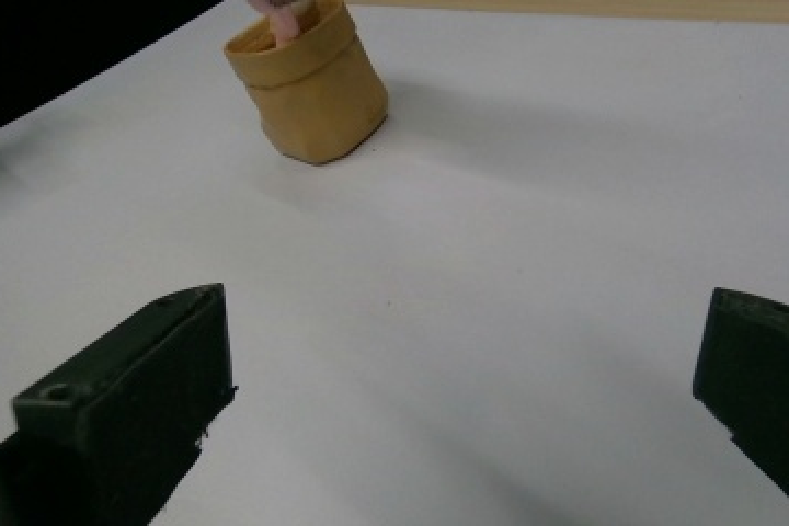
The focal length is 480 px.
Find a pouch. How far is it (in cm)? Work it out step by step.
Location: (307, 93)
Opposite edges: (255, 104), (364, 48)
Apparent span = sqrt((364 - 255)^2 + (104 - 48)^2) = 123 px
Physical span: about 7.4 cm
Distance = focal length * physical span / apparent span = 480 * 7.4 / 123 = 28.9 cm
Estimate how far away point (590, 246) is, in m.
0.212
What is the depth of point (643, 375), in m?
0.169
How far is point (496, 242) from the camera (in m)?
0.228
